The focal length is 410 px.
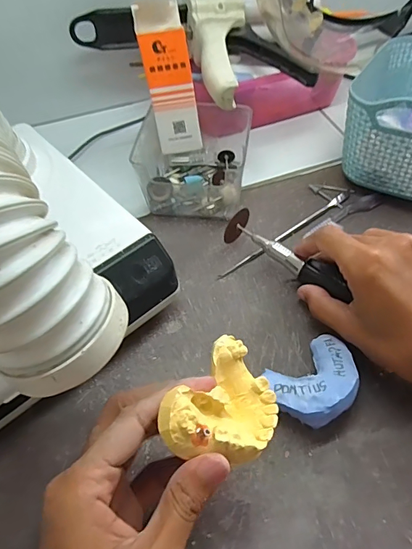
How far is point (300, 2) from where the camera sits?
0.406 metres

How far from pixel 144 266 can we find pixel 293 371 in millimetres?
131

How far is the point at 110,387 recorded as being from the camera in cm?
29.5

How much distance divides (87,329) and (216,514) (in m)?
0.147

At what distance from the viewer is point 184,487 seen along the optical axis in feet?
0.604

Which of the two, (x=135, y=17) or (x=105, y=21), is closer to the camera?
(x=135, y=17)

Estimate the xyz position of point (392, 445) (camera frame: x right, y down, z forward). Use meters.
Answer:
(0.123, 0.113, 0.261)

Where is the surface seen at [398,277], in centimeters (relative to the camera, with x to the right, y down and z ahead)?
(11.3, 0.2, 23.7)

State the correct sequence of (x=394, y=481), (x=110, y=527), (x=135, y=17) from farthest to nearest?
1. (x=135, y=17)
2. (x=394, y=481)
3. (x=110, y=527)

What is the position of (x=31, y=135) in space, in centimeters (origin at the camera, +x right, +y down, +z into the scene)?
(-14.6, -11.6, 36.2)

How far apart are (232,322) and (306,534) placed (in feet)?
0.492

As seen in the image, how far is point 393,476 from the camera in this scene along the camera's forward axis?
0.253m

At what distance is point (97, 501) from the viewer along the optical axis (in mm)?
177

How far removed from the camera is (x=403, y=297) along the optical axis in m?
0.235

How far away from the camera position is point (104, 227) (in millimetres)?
296

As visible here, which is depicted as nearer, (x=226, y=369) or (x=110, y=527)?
(x=110, y=527)

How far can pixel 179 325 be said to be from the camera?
32.2 centimetres

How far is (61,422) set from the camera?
281mm

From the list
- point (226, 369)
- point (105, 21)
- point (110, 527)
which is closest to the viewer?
point (110, 527)

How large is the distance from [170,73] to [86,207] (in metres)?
0.144

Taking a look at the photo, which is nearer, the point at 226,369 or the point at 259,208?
the point at 226,369

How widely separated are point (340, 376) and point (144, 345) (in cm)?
14.4

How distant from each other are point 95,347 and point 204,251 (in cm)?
19.7
